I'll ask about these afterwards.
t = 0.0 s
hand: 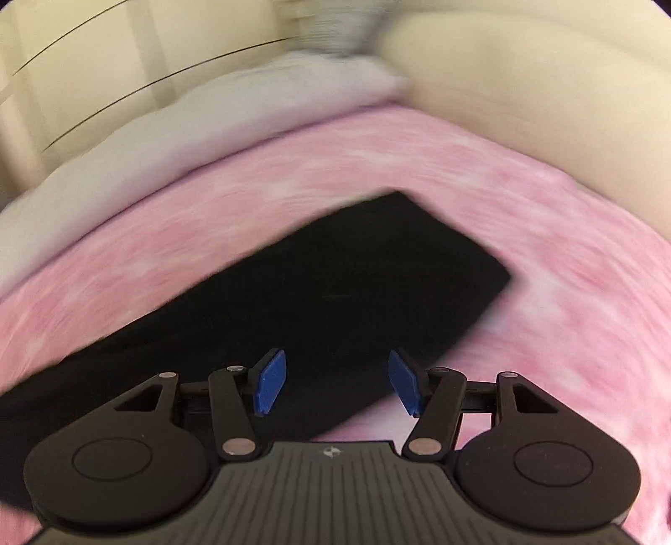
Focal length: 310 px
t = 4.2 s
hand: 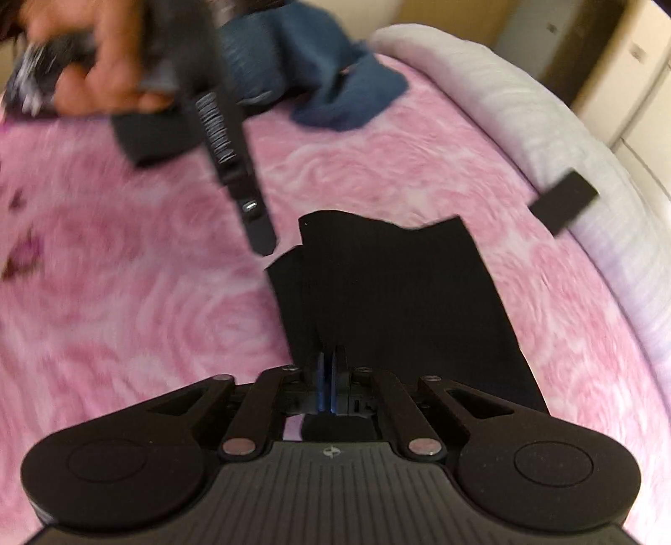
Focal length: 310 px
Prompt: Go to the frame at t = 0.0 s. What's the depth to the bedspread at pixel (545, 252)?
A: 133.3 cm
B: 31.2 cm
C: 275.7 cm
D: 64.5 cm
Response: B

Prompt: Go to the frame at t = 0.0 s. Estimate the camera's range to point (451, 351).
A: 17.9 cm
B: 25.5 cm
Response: B

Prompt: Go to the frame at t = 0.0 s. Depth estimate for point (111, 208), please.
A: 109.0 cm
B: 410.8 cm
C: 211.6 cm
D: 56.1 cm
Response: D

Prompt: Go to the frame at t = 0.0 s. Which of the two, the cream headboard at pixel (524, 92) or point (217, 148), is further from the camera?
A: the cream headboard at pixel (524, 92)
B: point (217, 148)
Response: B

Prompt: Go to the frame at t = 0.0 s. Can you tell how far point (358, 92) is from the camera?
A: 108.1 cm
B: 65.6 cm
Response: B

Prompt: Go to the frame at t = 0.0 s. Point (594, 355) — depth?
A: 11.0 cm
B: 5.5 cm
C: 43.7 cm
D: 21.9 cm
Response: D

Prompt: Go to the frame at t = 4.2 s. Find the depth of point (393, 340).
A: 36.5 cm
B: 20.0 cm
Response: B

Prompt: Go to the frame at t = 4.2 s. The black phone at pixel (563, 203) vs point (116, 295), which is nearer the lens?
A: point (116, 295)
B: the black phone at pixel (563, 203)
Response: A

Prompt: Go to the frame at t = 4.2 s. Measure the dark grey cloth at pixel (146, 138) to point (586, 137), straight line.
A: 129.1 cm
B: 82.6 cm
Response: B

